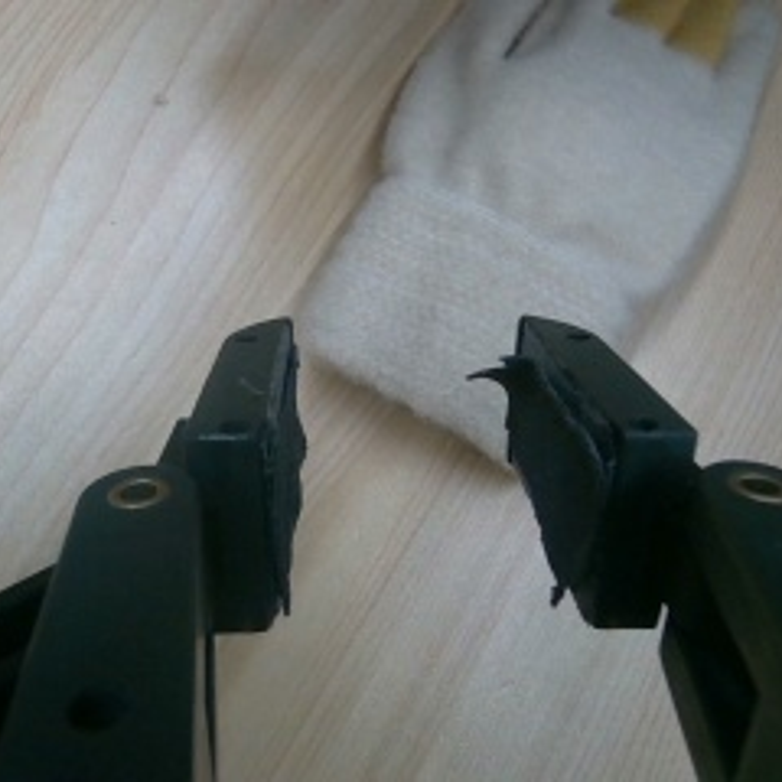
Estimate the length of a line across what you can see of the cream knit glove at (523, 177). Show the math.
Actual span ~ 8.9 cm
Endpoints: (392, 112), (692, 262)
Apparent span = sqrt((692 - 392)**2 + (262 - 112)**2) = 335 px
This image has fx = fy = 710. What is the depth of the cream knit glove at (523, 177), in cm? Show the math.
Depth = focal length * actual span / apparent span = 710 * 8.9 / 335 = 18.9 cm
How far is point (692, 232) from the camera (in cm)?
18.3
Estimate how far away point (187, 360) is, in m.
0.180
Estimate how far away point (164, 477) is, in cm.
7.7
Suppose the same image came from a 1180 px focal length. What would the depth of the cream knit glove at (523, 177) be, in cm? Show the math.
Depth = focal length * actual span / apparent span = 1180 * 8.9 / 335 = 31.3 cm
